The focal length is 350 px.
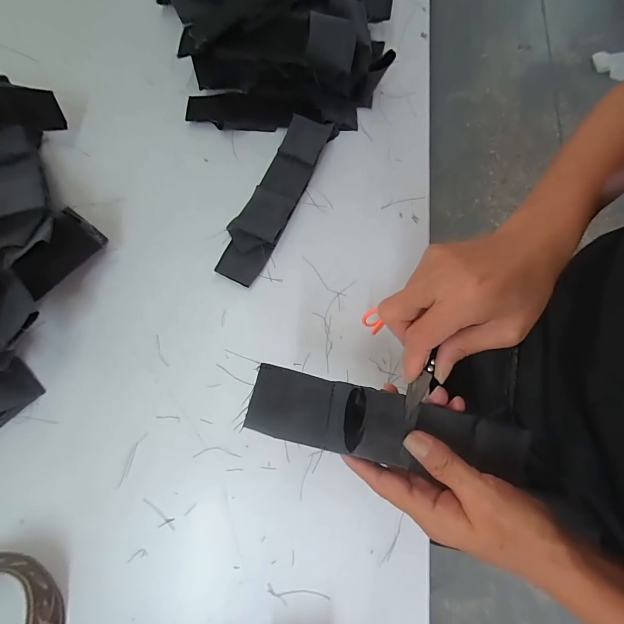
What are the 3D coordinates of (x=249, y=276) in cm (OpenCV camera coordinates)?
(-6.6, -3.7, 36.8)

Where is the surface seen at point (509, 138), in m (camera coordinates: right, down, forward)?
(0.743, -0.650, 1.324)

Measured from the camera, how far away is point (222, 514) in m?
0.314

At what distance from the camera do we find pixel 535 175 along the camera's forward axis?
131.1cm

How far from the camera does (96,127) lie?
0.423m

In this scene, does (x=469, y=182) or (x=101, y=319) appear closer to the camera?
(x=101, y=319)

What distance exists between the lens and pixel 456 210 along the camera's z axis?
1263 mm

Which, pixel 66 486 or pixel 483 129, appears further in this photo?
pixel 483 129

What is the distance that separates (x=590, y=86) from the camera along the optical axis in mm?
1382

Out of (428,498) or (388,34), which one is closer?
(428,498)

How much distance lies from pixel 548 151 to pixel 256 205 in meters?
1.441

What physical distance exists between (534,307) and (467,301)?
0.161 ft

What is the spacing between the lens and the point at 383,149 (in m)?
0.416

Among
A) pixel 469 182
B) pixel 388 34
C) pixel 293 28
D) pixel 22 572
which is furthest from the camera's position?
pixel 469 182

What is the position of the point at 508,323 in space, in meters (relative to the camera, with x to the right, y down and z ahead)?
(0.116, 0.007, 0.208)

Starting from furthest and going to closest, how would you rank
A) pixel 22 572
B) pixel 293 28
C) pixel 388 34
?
pixel 388 34 > pixel 293 28 > pixel 22 572

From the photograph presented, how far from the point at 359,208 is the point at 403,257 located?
0.075 meters

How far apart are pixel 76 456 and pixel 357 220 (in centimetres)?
36.2

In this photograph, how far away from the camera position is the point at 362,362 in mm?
352

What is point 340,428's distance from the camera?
0.234 metres

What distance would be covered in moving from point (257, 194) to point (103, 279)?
182 millimetres

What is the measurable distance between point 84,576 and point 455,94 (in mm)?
1635

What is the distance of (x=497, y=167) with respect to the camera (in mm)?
1306
